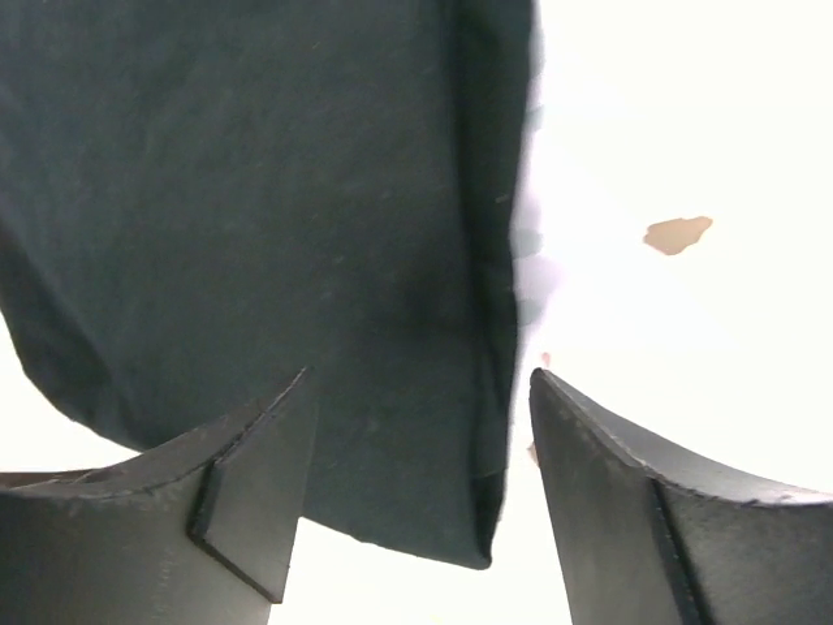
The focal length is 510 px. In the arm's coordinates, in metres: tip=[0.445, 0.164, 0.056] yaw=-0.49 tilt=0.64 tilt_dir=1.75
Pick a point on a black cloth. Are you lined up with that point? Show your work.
Black cloth: pixel (253, 189)
Where the gripper would land, going straight down: (459, 344)
Error right in the image ≈ -0.077 m
Error up in the image ≈ 0.049 m
Image right, in the arm's axes = (cos(yaw), sin(yaw)) = (cos(-0.49), sin(-0.49)) = (0.882, -0.471)
Image up, in the arm's axes = (-sin(yaw), cos(yaw)) = (0.471, 0.882)
Move = error right × image right + error up × image up = -0.077 × (0.882, -0.471) + 0.049 × (0.471, 0.882) = (-0.045, 0.079) m
Target = tip + move = (0.445, 0.164) + (-0.045, 0.079) = (0.400, 0.243) m
Length of the move = √((-0.045)² + 0.079²) = 0.091 m
Lined up (within 0.02 m)? 0.091 ≥ 0.02, so no
